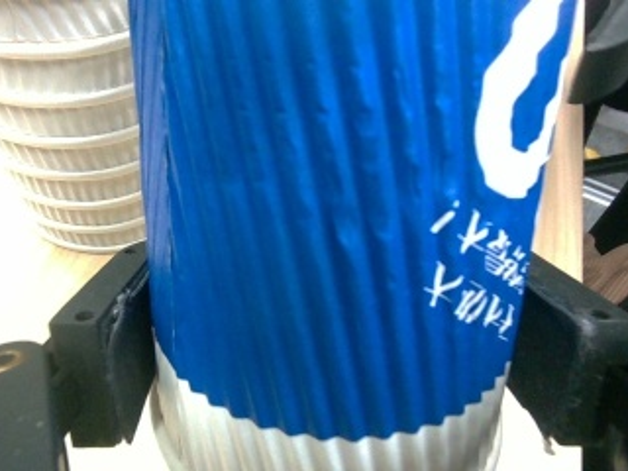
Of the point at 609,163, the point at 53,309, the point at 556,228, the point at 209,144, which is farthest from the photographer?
the point at 609,163

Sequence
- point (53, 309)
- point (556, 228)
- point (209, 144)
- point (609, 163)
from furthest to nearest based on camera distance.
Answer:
point (609, 163) → point (556, 228) → point (53, 309) → point (209, 144)

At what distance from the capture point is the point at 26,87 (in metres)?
0.099

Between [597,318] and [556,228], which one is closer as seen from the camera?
[597,318]

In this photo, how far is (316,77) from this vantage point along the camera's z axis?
1.81 inches

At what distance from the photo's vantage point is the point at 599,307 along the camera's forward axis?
0.209 ft

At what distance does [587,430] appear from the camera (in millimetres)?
65

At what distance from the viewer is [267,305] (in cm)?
5.5

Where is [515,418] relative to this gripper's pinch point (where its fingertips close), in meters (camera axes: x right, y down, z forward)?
(0.074, 0.062, 0.051)

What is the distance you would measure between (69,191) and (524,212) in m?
0.132

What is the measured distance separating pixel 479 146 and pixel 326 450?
0.151 ft

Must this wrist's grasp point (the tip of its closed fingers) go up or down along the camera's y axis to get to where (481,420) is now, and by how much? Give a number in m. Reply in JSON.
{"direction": "down", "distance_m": 0.022}

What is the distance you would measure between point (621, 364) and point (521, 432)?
0.390ft

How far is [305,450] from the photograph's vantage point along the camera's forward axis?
0.201 feet

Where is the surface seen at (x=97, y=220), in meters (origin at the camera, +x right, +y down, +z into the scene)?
(-0.079, -0.005, 0.147)

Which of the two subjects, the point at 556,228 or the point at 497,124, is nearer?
the point at 497,124

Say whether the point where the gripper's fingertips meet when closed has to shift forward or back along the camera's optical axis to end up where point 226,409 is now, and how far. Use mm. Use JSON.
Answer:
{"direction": "back", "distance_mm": 51}

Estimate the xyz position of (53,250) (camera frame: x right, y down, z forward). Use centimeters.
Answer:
(-10.4, 0.6, 16.1)

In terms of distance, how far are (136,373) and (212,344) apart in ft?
0.081

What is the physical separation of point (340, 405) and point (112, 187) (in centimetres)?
11.2

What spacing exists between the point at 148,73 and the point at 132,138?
3.09 inches

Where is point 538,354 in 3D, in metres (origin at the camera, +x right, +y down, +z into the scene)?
(0.035, 0.019, 0.070)

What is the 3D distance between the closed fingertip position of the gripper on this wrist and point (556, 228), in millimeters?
174

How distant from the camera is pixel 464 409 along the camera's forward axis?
65mm

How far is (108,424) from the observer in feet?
0.215

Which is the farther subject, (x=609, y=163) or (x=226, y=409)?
(x=609, y=163)

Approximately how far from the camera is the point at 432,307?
5.7 centimetres
